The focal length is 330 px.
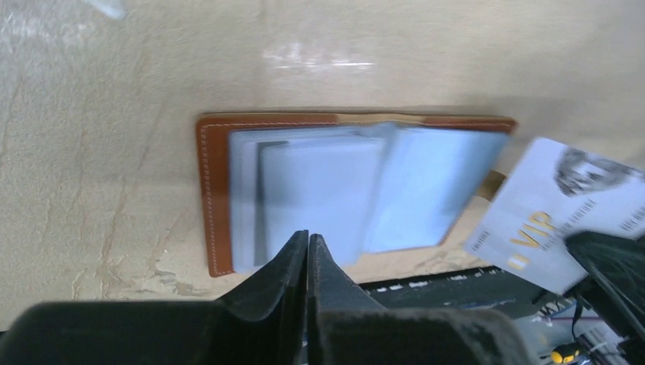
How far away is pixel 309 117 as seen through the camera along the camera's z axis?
0.458ft

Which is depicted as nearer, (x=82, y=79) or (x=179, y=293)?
(x=82, y=79)

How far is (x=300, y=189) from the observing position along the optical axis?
156 mm

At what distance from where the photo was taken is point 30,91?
4.16 inches

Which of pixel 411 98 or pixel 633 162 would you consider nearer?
pixel 411 98

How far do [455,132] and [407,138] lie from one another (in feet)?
0.085

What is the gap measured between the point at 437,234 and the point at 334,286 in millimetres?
149

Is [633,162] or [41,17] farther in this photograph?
[633,162]

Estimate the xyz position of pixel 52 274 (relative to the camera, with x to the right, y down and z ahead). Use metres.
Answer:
(-0.130, 0.044, 0.159)

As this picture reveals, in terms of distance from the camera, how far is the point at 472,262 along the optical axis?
294 millimetres

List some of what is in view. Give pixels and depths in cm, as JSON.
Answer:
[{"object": "white-grey credit card", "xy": [557, 209], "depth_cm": 14.5}]

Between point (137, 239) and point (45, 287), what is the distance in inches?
2.14

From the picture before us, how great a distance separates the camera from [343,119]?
145 millimetres

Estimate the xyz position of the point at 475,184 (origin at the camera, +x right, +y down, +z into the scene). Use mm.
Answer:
(89, 1, 191)

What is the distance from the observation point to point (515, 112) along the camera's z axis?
179mm

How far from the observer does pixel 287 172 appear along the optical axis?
0.148 meters

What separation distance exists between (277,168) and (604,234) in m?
0.145

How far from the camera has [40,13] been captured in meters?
0.094
